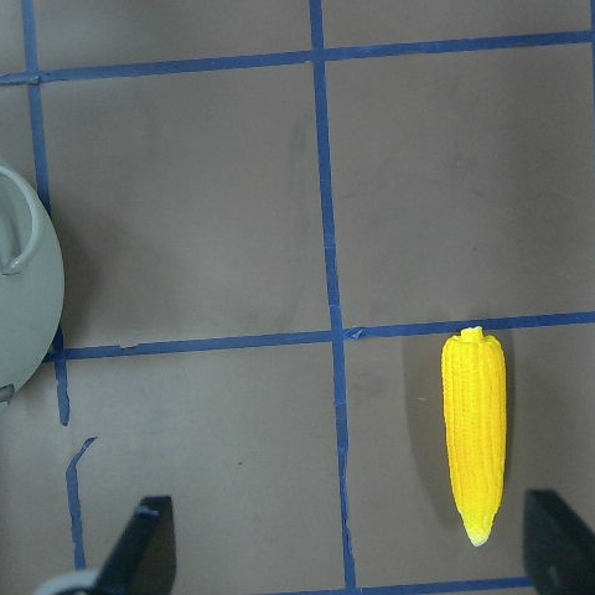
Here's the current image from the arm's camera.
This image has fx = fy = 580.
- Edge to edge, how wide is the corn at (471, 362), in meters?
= 0.046
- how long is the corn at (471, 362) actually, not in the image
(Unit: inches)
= 7.4
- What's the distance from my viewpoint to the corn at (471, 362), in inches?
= 18.2
